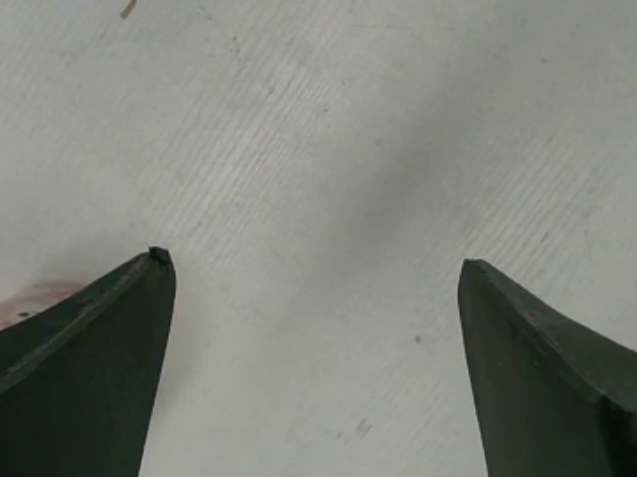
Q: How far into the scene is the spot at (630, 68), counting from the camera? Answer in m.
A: 0.309 m.
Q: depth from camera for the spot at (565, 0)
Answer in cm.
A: 30.5 cm.
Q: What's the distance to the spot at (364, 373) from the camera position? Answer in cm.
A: 34.4 cm.
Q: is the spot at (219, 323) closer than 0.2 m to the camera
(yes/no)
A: No.
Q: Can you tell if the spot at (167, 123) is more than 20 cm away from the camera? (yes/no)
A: Yes.
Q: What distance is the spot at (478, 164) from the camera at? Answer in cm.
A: 32.2 cm.
